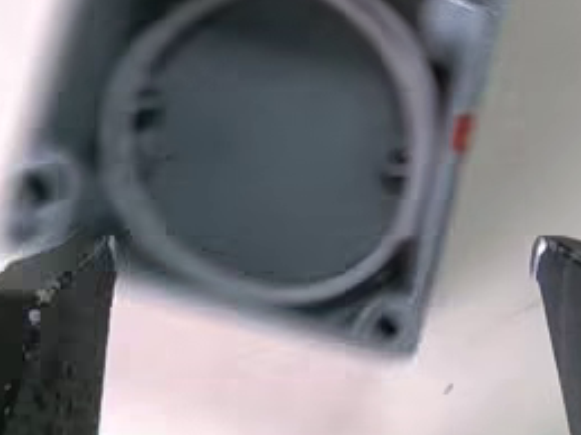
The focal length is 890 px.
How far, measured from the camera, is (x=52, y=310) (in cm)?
7.4

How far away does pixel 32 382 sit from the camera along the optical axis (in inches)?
2.68

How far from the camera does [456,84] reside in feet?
0.44

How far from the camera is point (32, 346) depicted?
0.07 m

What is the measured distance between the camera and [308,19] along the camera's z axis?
6.18 inches

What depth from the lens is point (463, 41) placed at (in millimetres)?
133

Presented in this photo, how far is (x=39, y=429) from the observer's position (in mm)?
69

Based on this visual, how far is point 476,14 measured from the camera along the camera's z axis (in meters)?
0.13

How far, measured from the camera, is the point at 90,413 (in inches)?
3.36
